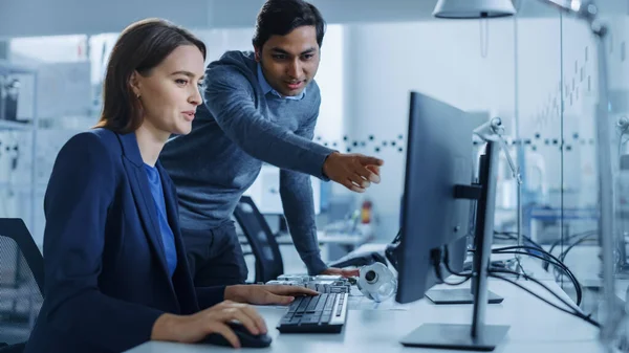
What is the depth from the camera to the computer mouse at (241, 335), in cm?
117.5
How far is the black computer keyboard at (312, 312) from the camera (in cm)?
140.3
